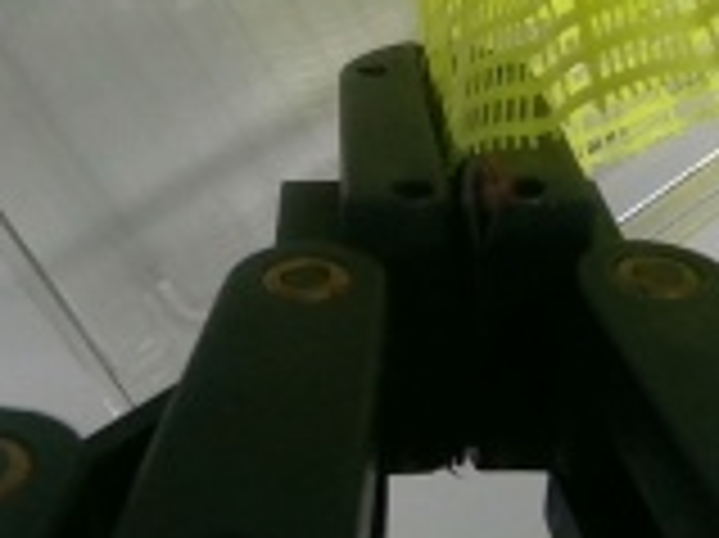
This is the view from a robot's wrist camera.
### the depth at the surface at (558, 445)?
9.1 cm.

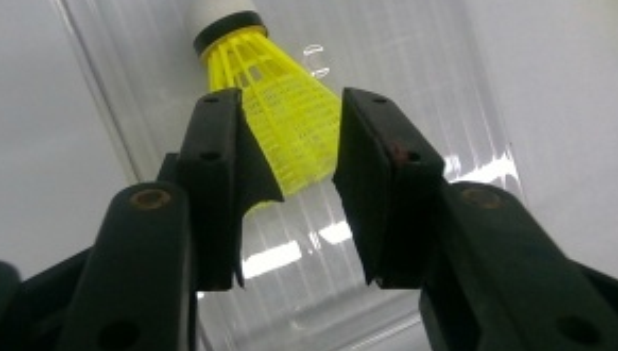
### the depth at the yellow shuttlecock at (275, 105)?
14.1 cm.

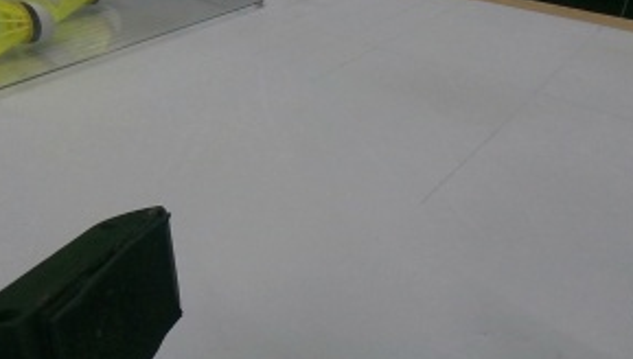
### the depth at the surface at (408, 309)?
15.8 cm.

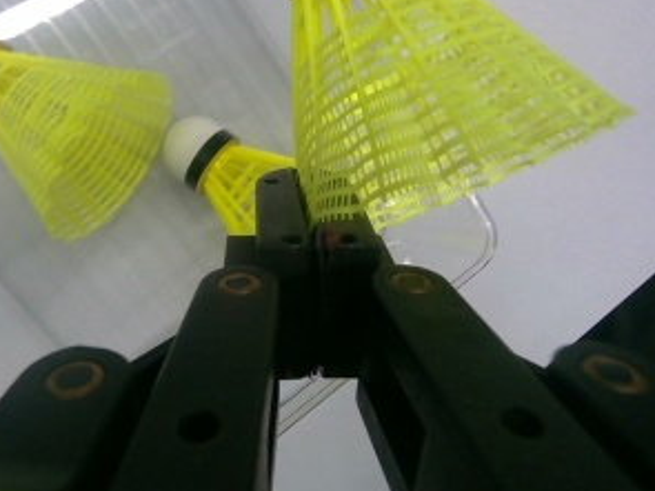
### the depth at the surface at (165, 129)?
18.9 cm.

